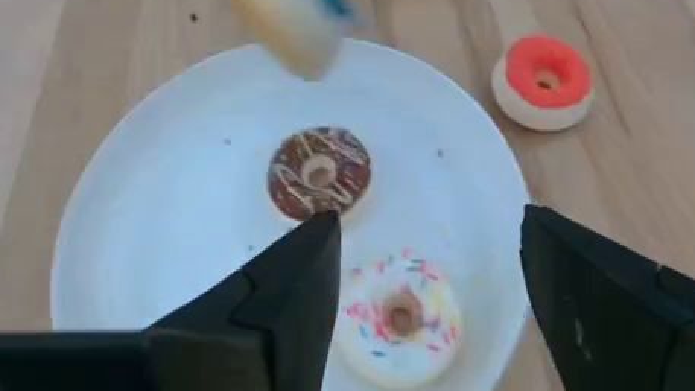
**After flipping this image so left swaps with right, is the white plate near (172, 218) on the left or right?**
right

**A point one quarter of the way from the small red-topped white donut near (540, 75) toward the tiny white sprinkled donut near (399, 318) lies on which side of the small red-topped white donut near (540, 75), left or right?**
left

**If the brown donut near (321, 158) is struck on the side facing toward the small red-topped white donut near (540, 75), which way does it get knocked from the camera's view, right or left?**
left

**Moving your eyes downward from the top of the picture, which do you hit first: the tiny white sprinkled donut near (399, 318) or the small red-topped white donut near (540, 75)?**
the small red-topped white donut

